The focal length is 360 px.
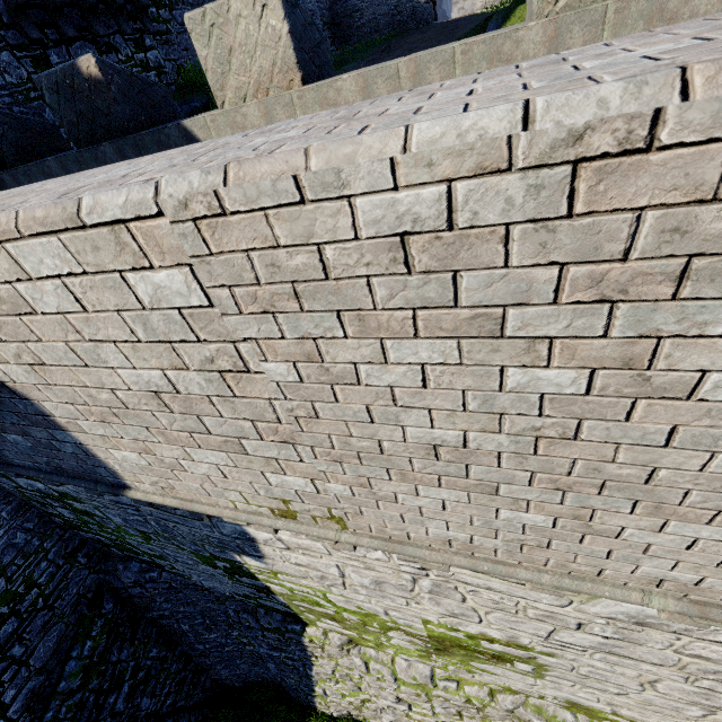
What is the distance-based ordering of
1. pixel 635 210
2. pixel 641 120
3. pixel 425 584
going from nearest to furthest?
pixel 641 120
pixel 635 210
pixel 425 584

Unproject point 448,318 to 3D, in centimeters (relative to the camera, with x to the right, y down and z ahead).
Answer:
(29, -14, 121)

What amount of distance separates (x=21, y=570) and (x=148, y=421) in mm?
9930

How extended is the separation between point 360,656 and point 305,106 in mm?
11493

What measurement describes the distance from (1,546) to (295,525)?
957 cm

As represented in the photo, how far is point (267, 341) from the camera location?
60.3 inches

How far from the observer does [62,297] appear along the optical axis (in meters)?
1.72

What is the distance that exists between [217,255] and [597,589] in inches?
107

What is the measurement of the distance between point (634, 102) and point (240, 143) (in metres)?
1.32

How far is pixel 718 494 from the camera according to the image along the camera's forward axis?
1410 millimetres

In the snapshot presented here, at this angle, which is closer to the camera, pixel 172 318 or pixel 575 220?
pixel 575 220

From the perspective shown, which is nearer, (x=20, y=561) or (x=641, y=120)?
(x=641, y=120)

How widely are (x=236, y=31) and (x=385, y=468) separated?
17.8 feet

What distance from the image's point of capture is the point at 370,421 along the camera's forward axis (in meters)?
1.71

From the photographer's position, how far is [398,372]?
1442mm

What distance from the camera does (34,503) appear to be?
822 cm

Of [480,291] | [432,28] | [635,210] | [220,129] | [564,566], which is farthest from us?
[432,28]

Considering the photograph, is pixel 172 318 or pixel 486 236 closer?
pixel 486 236

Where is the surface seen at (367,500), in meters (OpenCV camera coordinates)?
(0.04, 0.88, 2.29)

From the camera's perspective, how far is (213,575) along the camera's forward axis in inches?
320

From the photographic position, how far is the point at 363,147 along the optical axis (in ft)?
3.12

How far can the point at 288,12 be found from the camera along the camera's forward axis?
4.18 metres

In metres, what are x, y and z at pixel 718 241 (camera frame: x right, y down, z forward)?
(0.85, -0.28, 0.85)
